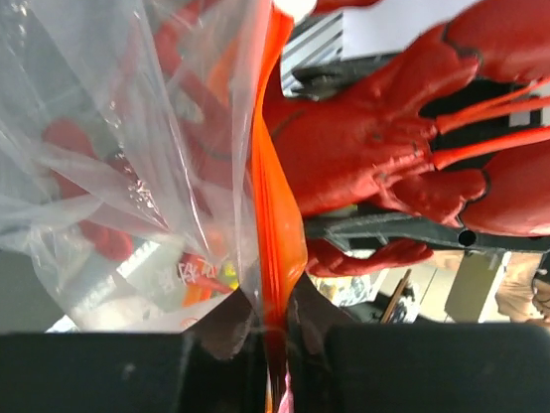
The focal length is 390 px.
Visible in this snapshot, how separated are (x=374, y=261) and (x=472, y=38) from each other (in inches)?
3.79

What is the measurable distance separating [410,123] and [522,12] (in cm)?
4.9

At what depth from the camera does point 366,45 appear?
0.692 m

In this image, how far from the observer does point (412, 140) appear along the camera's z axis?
5.51 inches

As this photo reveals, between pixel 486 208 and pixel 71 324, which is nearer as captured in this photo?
pixel 486 208

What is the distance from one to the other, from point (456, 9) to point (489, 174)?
525mm

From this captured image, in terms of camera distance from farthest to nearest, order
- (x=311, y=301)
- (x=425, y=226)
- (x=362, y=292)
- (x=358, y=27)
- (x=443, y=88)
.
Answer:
1. (x=362, y=292)
2. (x=358, y=27)
3. (x=425, y=226)
4. (x=443, y=88)
5. (x=311, y=301)

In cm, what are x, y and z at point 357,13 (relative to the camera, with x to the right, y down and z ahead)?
(14.1, -32.8, 66.3)

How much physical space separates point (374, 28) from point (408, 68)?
586 mm

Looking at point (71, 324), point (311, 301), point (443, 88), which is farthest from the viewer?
point (71, 324)

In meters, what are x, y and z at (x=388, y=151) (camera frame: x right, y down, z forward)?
(0.042, -0.020, 0.142)

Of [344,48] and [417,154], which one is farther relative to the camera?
[344,48]

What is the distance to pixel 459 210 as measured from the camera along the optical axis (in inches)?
6.11

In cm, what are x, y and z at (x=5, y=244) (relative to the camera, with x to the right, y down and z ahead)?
(-22.0, 3.1, 32.0)

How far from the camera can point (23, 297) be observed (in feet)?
1.169

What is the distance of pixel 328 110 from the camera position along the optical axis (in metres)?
0.150

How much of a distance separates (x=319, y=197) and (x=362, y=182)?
0.67 inches

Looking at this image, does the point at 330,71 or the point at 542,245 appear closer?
the point at 330,71

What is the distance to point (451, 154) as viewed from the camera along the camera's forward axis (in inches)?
5.64

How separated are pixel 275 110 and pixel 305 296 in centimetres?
8.1

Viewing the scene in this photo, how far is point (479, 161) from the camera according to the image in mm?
154

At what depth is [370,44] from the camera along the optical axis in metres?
0.685

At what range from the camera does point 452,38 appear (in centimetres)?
13.6
